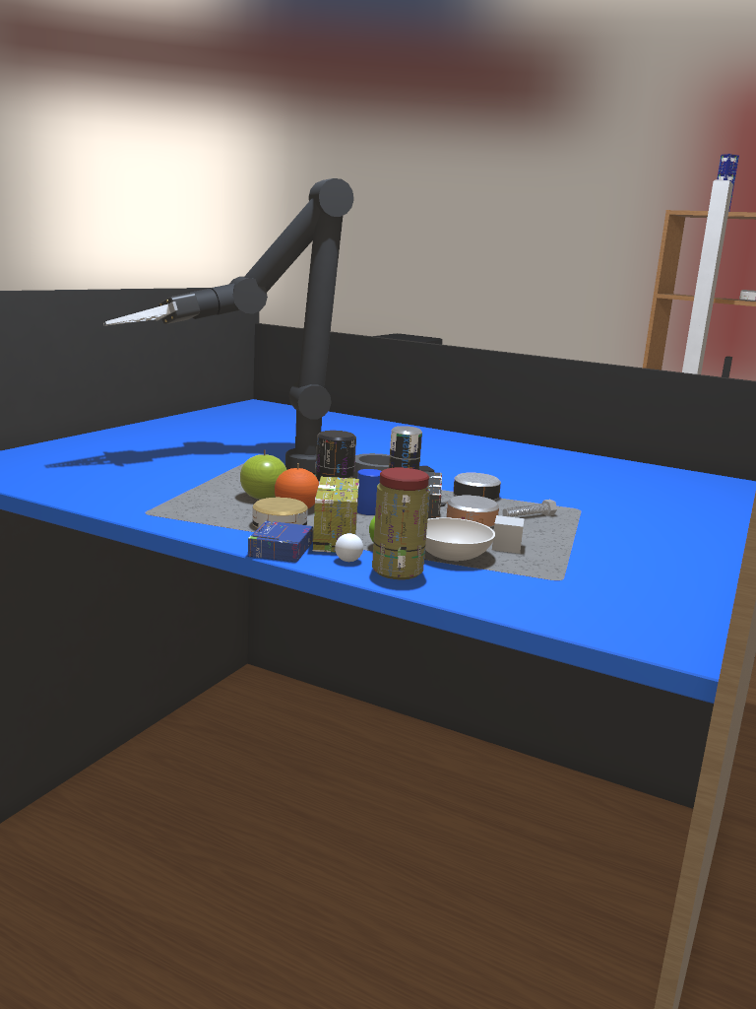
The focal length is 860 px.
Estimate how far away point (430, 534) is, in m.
1.296
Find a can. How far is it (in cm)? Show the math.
Location: (280, 511)
Opposite edges: (252, 514), (307, 509)
Span in the image = sqrt((307 - 252)^2 + (514 - 509)^2) = 55 px
Physical span ≈ 8.4 cm
Distance = focal length * physical span / span in the image = 860 * 8.4 / 55 = 131.3 cm
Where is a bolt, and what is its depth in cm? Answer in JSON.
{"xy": [543, 509], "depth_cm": 147.8}
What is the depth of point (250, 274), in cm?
160.1
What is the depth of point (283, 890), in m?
1.721
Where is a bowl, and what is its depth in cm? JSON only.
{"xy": [457, 534], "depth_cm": 130.6}
